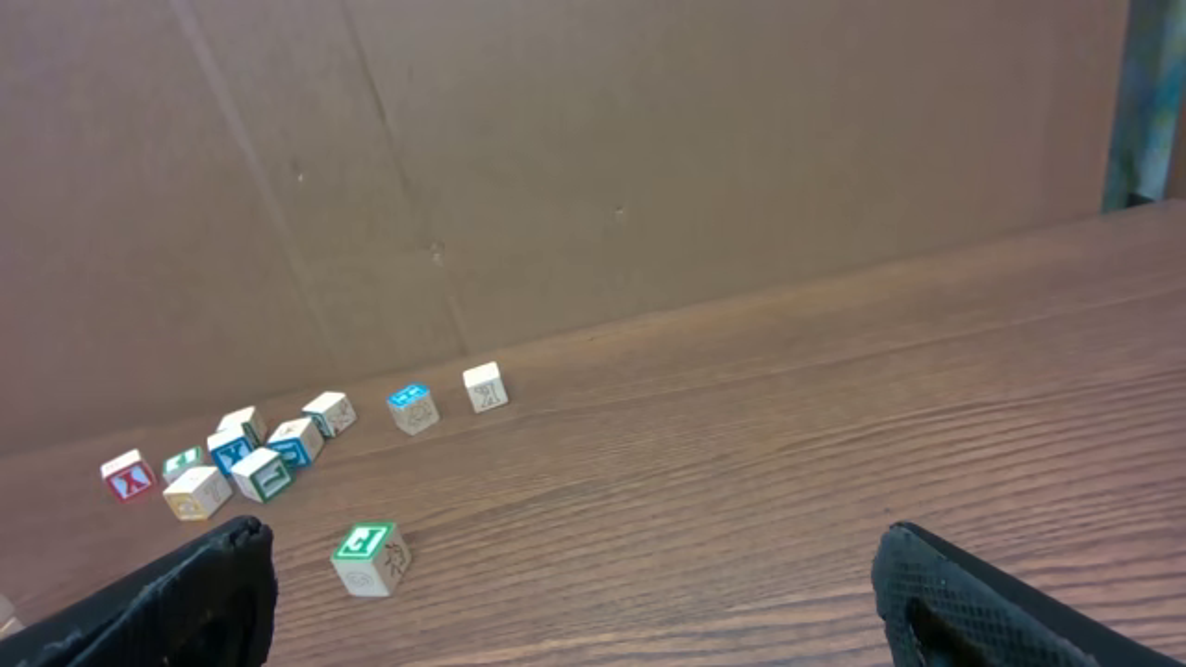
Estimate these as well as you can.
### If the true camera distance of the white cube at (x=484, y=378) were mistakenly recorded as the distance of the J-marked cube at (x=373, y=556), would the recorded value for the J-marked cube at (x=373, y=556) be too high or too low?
too high

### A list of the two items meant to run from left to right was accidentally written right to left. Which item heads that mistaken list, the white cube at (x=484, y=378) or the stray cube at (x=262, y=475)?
the white cube

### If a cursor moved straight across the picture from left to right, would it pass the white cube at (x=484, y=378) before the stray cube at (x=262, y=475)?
no

